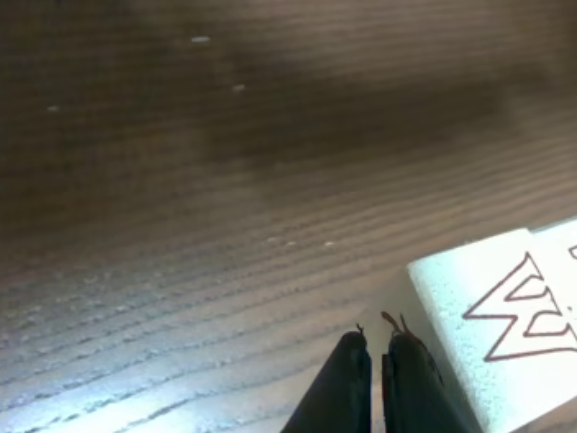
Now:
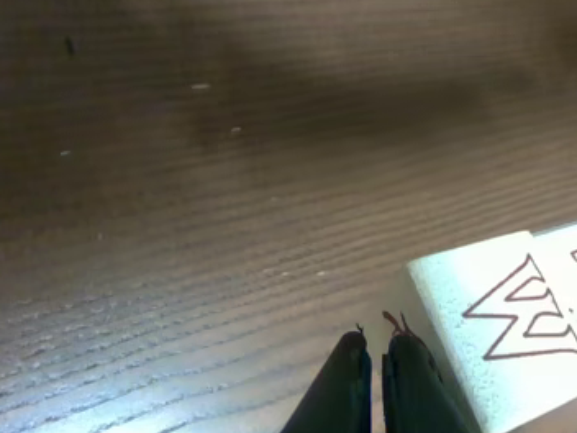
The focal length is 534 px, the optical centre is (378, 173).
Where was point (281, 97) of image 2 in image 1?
[286, 54]
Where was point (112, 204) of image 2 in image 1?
[105, 165]
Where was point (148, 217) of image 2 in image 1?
[144, 180]
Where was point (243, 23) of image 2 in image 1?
out of view
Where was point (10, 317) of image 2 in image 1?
out of view
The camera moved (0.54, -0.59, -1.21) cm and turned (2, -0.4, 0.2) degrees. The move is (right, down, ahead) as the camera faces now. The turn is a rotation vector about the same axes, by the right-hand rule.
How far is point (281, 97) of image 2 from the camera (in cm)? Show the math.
Same point in image 1: (286, 54)
Lens distortion: small
Without the rotation = (286, 54) rotated by (-2, 0.4, -0.2) degrees = (290, 74)
Shift in y = 74 - 97 = -23 px
Pixels from centre = 74 - 173 = -99 px
Depth = (focal length * move down - pixels from centre * move ahead) / shift = (534 * (-0.59) - (-99) * (-1.21)) / (-23) = (-315.06 - 119.79) / (-23) = -434.85 / (-23) = 18.9 cm
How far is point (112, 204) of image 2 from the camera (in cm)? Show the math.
Same point in image 1: (105, 165)
Lens distortion: small
Without the rotation = (105, 165) rotated by (-2, 0.4, -0.2) degrees = (110, 185)
Shift in y = 185 - 204 = -19 px
Pixels from centre = 185 - 173 = 12 px
Depth = (focal length * move down - pixels from centre * move ahead) / shift = (534 * (-0.59) - 12 * (-1.21)) / (-19) = (-315.06 - (-14.52)) / (-19) = -300.54 / (-19) = 15.8 cm
